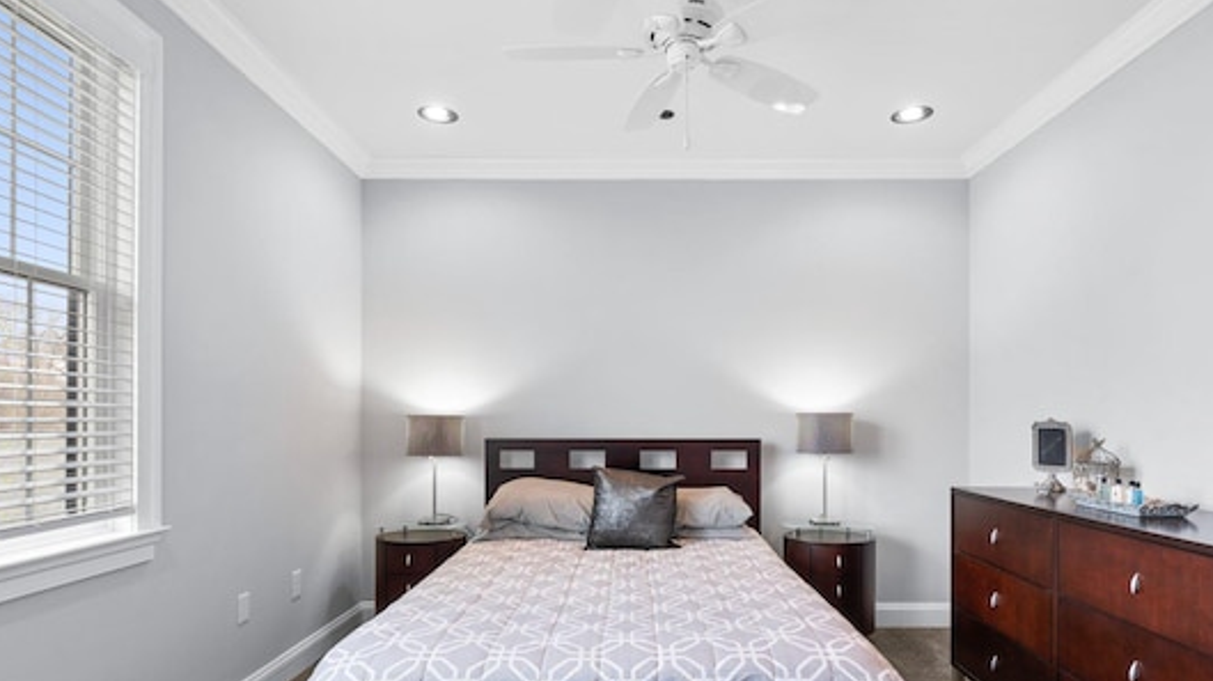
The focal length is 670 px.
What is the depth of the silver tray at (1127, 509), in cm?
210.9
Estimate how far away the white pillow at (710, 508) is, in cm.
343.9
